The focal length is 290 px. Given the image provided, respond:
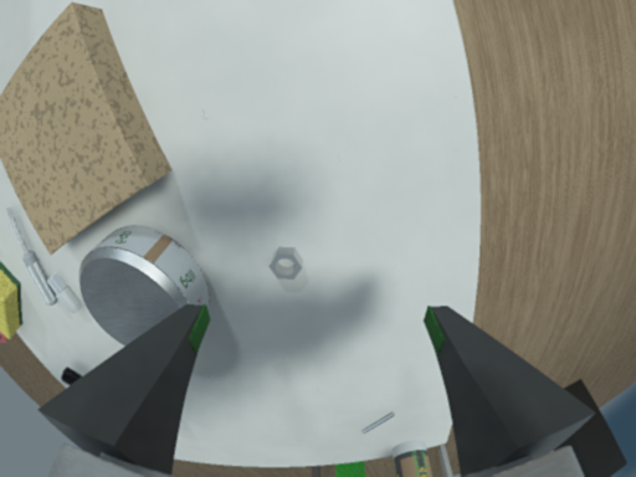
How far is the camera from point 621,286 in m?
1.157

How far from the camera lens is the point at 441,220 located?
0.501 feet

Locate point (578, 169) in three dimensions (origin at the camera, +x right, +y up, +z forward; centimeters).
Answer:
(107.3, 28.4, 83.1)

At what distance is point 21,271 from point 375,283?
322mm

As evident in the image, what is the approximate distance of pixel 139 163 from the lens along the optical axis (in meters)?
0.112

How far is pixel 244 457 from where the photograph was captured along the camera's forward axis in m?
0.327

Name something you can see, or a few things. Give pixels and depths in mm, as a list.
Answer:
- screwdriver (34, 266): 158 mm
- nut (283, 270): 163 mm
- plug (65, 295): 170 mm
- can (138, 281): 130 mm
- box (75, 129): 98 mm

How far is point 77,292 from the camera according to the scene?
0.181m

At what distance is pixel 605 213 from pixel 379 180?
5.193 ft

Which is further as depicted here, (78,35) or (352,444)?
(352,444)

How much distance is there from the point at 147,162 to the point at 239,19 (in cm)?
8.0

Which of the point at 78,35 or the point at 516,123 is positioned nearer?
the point at 78,35

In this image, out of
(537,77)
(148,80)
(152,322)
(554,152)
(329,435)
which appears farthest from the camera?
(554,152)

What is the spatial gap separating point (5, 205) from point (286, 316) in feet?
0.858

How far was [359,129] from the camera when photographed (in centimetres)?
13.0

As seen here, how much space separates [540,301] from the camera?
115.4 centimetres

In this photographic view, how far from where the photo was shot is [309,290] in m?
0.175

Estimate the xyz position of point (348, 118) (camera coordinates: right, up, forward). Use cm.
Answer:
(1.4, 5.6, 12.8)
